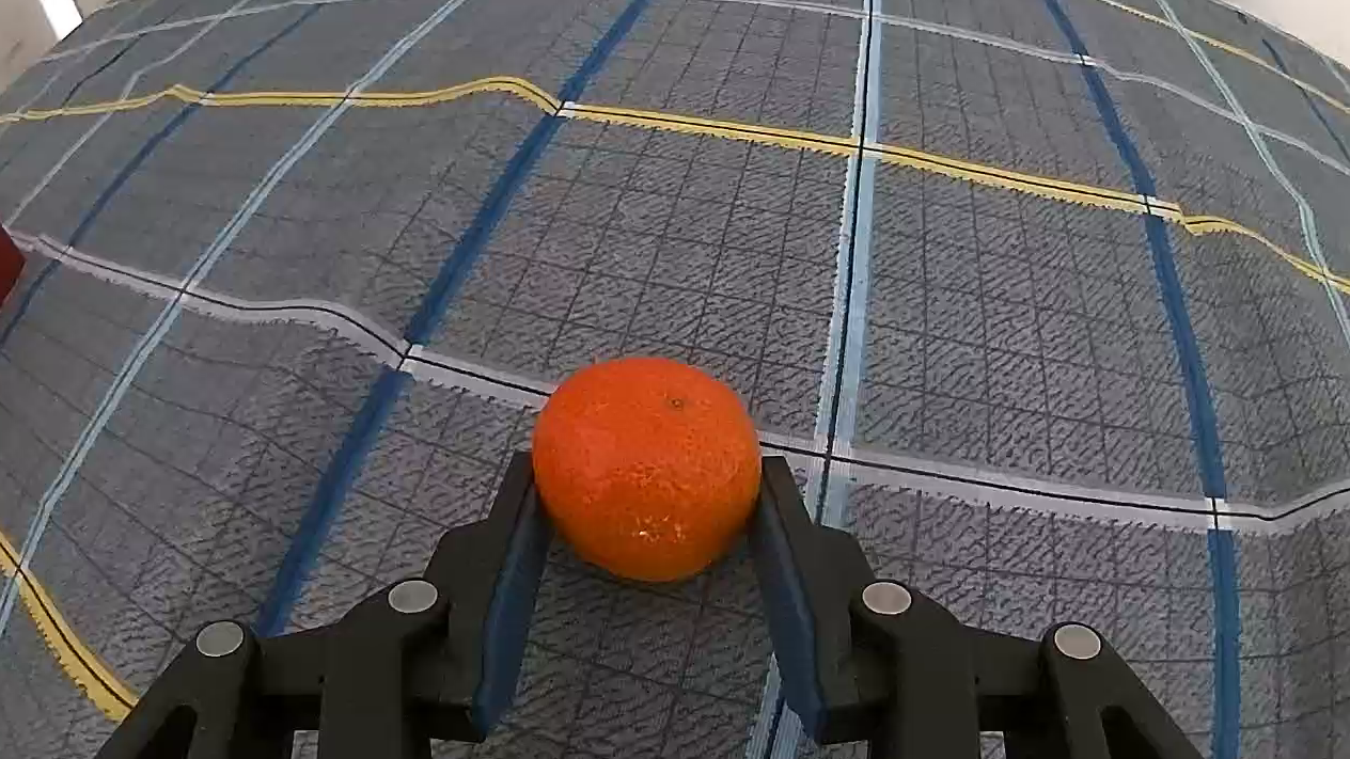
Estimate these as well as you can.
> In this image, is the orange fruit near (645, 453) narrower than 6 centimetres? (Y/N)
Y
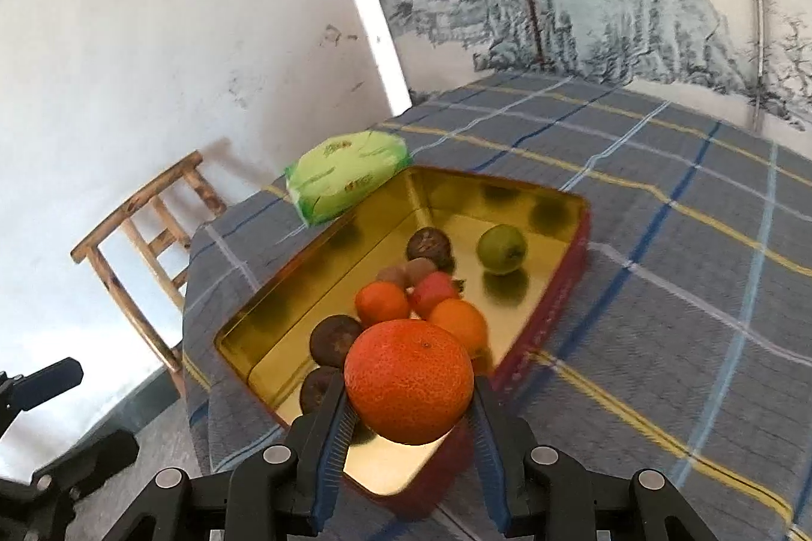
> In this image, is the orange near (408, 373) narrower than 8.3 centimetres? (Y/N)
Y
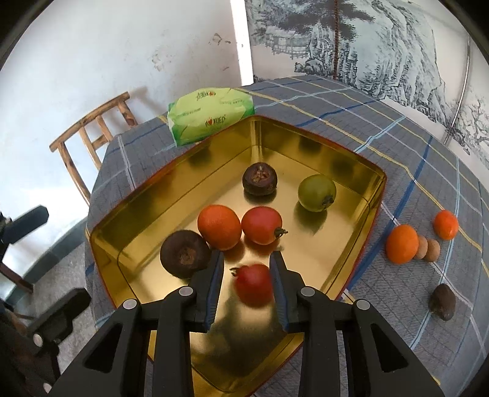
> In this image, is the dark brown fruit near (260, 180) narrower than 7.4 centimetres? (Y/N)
Y
